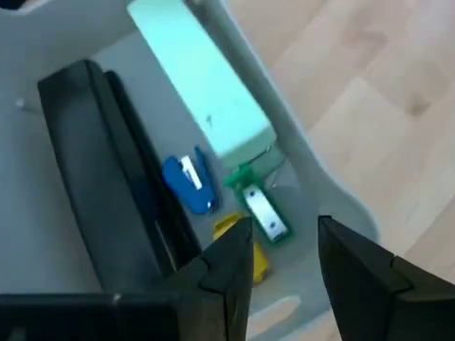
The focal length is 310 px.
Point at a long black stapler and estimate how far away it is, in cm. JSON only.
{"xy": [106, 189], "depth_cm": 13.8}
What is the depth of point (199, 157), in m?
0.18
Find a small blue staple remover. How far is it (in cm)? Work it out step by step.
Position in the image: (189, 182)
Endpoints: (181, 158), (201, 214)
Apparent size = √((201 − 181)² + (214 − 158)²) = 59 px
Physical size ≈ 3.5 cm
Distance = focal length × physical size / apparent size = 310 × 3.5 / 59 = 18.4 cm
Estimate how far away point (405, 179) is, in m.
0.18
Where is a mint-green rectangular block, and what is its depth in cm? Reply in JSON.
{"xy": [201, 80], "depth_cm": 13.5}
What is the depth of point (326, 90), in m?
0.19
